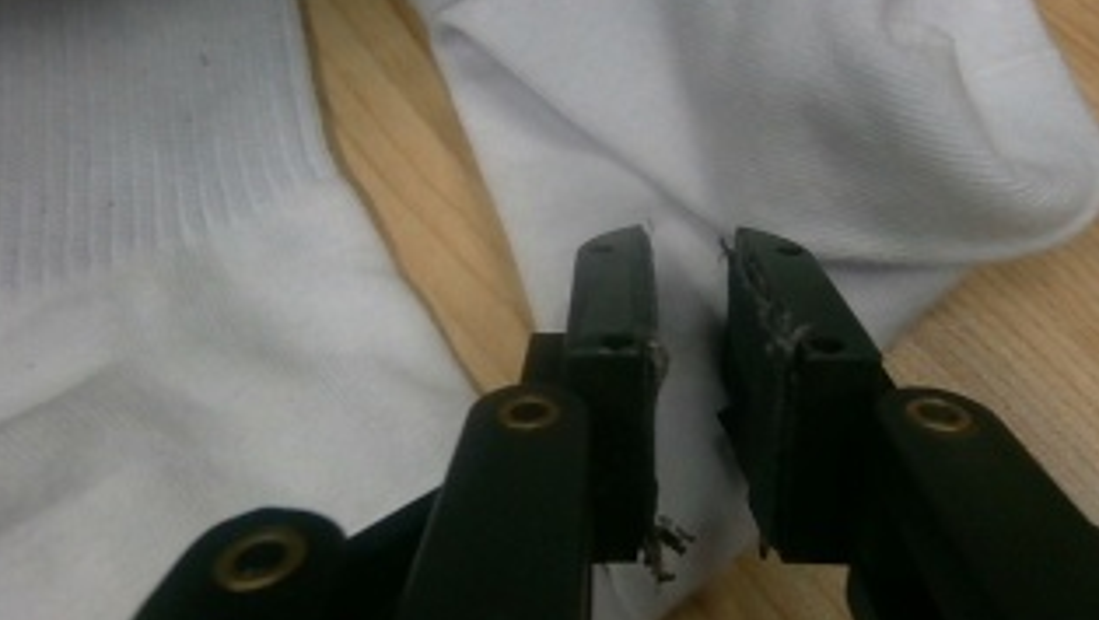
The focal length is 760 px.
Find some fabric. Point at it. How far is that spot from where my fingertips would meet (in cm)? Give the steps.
Where the fingertips would meet: at (671, 306), depth ≈ 11.2 cm
Fabric: at (743, 40), depth ≈ 9.8 cm
Ahead = object depth − fingertip depth = 9.8 − 11.2 = -1.4 cm
Right of the fingertips ≈ 0.8 cm
Down from the fingertips ≈ -3.5 cm
Straight-line distance = √(ahead² + right² + down²) = √((-1.4)² + 0.8² + (-3.5)²) = 3.9 cm
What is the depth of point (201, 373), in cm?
10.9
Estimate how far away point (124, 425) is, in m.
0.106
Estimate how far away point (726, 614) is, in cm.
10.1
